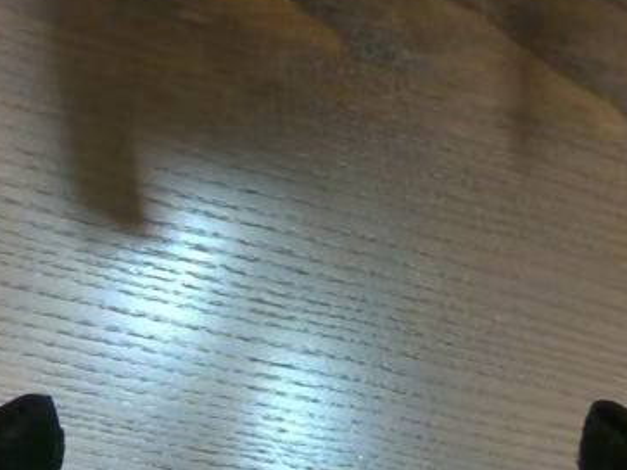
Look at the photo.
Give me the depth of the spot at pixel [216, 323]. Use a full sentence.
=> The distance between the lens and the spot at pixel [216, 323] is 142 millimeters.
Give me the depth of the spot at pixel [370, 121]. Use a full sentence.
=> The distance between the lens and the spot at pixel [370, 121] is 125 millimeters.
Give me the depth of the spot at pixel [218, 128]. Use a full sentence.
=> The distance between the lens and the spot at pixel [218, 128] is 123 millimeters.
